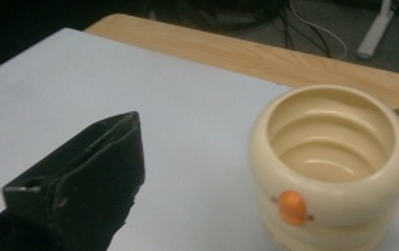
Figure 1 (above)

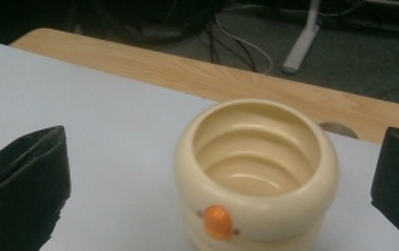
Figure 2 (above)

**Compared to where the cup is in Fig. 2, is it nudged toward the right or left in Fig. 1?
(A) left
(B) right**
B

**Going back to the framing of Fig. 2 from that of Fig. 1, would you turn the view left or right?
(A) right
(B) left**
A

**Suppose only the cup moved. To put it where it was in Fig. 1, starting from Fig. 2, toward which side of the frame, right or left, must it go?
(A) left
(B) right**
B

